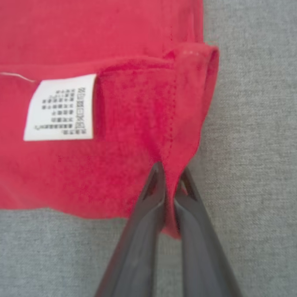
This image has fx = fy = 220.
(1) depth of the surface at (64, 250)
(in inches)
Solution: It's roughly 4.4 in from the lens.
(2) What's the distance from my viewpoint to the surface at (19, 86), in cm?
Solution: About 12.6 cm.
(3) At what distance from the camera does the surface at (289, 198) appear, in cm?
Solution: Somewhere near 9.5 cm.
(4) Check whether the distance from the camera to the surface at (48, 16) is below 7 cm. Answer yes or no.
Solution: no
